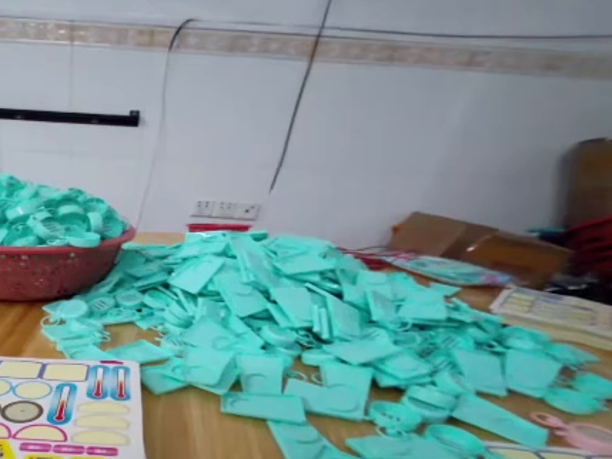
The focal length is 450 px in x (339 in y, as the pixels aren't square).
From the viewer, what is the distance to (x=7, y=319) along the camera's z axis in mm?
530

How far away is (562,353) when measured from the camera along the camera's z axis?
810 mm

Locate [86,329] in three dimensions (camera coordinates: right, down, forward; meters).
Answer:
(-0.270, 0.161, 0.524)

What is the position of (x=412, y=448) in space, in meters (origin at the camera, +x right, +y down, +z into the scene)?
(0.103, 0.265, 0.432)

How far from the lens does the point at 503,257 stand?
5.481ft

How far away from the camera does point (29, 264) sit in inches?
21.32

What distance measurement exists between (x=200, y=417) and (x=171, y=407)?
3.3 cm

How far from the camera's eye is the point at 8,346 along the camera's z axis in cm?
45.3

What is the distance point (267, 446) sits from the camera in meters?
0.390

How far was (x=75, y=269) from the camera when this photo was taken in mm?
601

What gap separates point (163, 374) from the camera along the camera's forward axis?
45.8 centimetres

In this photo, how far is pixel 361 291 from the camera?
2.468 ft

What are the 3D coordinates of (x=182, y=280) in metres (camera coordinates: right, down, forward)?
(-0.166, 0.088, 0.646)
